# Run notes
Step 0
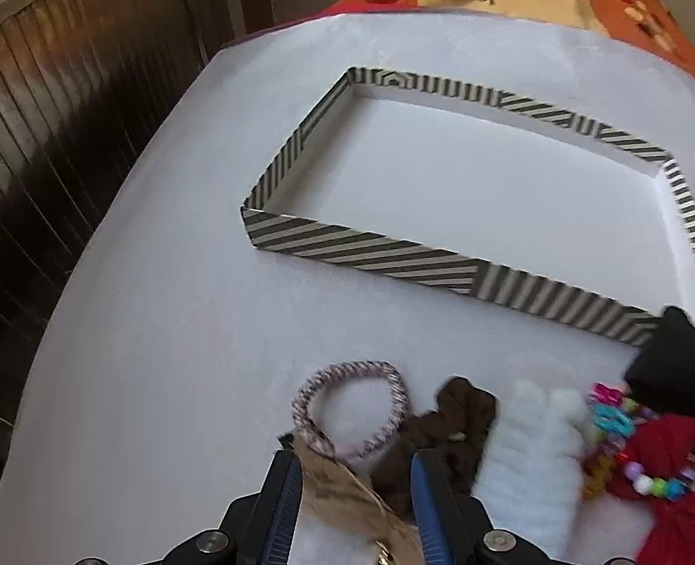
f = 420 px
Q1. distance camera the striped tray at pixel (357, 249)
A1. Estimated at 25 cm.

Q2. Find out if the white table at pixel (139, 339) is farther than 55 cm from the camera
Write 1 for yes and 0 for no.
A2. 0

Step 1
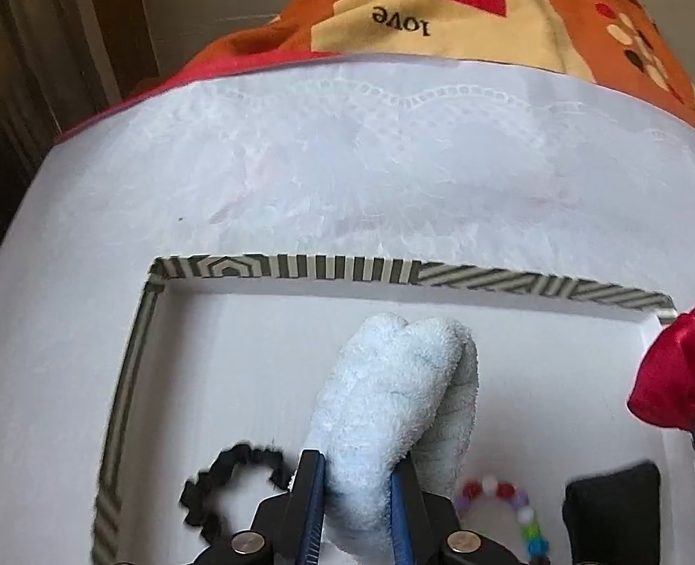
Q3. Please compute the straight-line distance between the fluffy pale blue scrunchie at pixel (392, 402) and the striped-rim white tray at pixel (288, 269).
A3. They're about 13 cm apart.

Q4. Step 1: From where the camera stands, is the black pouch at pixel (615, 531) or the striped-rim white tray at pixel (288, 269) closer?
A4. The black pouch is closer to the camera.

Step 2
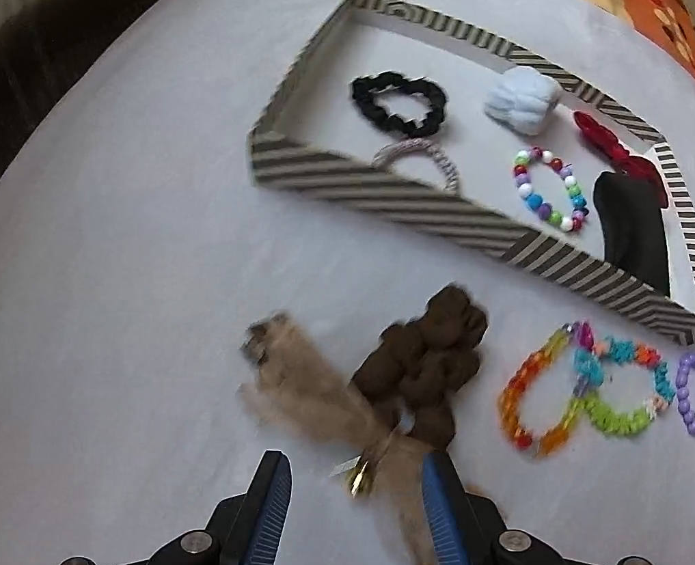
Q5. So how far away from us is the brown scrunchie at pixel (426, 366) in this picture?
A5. It's 17 cm away.

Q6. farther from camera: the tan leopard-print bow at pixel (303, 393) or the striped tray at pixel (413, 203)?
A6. The striped tray is further.

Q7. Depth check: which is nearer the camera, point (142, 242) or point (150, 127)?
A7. The nearer one is point (142, 242).

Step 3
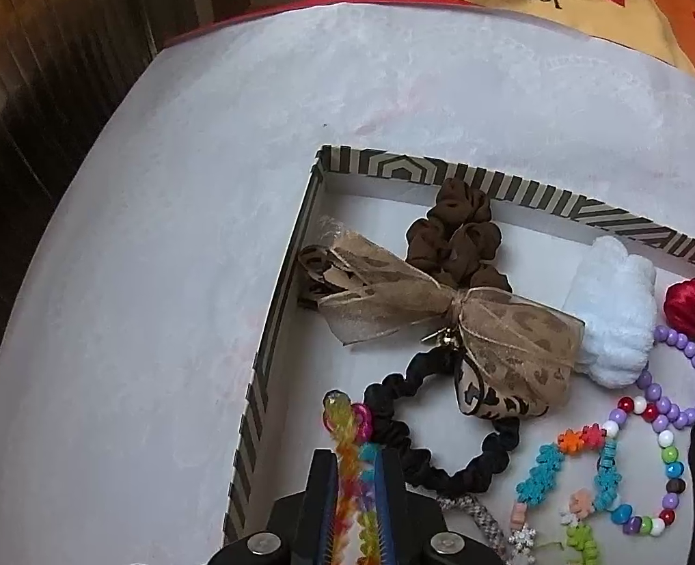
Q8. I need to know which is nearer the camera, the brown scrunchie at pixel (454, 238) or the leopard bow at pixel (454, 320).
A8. The leopard bow is closest.

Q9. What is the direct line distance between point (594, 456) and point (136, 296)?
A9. Around 24 cm, point to point.

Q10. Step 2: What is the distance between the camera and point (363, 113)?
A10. The camera is 26 cm from point (363, 113).

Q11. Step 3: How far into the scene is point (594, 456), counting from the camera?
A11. Roughly 16 cm from the viewpoint.

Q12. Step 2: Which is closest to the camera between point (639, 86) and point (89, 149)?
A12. It looks like point (89, 149) is nearer.

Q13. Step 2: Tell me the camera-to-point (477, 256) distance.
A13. Maybe 23 cm.

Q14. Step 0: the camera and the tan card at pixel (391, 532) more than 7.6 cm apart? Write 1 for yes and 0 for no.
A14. 1

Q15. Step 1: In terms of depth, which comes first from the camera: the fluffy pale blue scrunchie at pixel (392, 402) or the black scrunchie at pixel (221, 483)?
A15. It's the fluffy pale blue scrunchie.

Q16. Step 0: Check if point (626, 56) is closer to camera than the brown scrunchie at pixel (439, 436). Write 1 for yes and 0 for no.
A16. 0

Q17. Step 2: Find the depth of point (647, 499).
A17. Roughly 18 cm.

